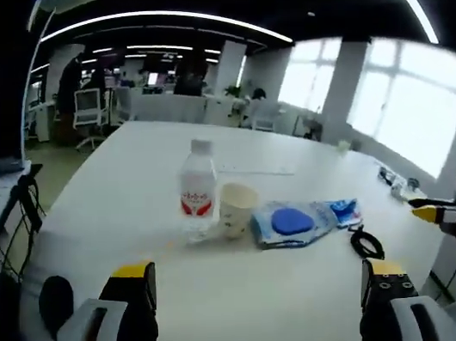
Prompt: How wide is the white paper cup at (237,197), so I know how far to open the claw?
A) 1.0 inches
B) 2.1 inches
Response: B) 2.1 inches

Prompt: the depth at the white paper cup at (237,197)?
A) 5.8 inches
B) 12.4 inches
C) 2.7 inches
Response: B) 12.4 inches

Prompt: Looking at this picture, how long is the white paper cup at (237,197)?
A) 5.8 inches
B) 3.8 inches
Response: B) 3.8 inches

